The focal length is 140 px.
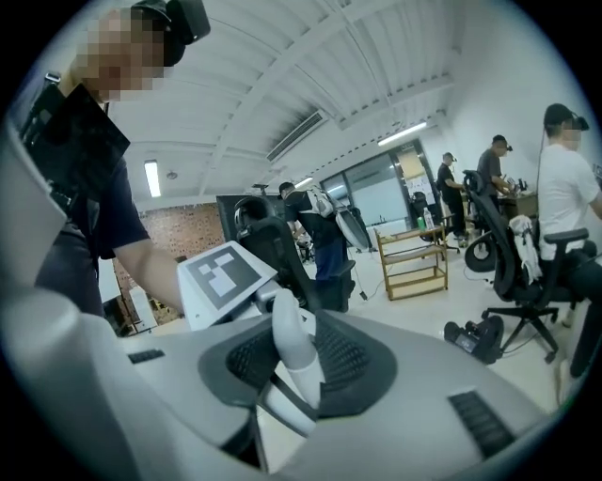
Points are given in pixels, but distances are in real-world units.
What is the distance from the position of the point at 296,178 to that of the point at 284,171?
1120mm

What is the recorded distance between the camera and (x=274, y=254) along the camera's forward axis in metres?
0.76

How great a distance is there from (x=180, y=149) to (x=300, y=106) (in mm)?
2101

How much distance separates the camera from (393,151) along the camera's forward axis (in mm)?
3164

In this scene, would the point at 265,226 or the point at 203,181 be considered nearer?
the point at 265,226

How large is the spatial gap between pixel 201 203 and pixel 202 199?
4.39 inches

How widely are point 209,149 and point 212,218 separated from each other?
6.695ft

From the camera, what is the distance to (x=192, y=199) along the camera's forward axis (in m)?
3.21

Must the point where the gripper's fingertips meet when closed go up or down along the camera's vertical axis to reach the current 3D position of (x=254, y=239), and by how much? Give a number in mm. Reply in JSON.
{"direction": "up", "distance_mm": 52}

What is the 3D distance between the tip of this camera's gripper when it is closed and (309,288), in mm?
647

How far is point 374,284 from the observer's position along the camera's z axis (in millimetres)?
1794

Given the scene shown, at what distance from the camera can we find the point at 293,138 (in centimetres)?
218.9

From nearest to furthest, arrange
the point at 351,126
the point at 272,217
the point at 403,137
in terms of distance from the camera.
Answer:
1. the point at 272,217
2. the point at 351,126
3. the point at 403,137

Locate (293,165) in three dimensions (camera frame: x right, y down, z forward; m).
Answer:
(-0.199, -2.052, 3.713)

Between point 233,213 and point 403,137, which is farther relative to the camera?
point 403,137

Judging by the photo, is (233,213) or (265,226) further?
(233,213)

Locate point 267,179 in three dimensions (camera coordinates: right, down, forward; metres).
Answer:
(-0.902, -1.642, 3.720)

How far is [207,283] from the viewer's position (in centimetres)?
10.5

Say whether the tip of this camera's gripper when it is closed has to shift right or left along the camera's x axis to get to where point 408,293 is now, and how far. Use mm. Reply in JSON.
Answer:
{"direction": "right", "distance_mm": 1180}

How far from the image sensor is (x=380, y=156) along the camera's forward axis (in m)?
3.43

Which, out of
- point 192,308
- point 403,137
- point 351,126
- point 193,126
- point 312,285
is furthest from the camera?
point 403,137

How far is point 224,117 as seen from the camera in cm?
157.0

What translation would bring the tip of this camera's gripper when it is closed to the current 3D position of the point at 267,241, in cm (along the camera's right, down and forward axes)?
(-16.2, -3.7, 62.0)

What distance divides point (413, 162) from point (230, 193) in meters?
5.26

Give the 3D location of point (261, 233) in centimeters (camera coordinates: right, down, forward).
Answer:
(-19.9, -2.8, 70.6)

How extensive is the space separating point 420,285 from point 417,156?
3583mm

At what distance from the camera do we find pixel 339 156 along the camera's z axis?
3.81 meters
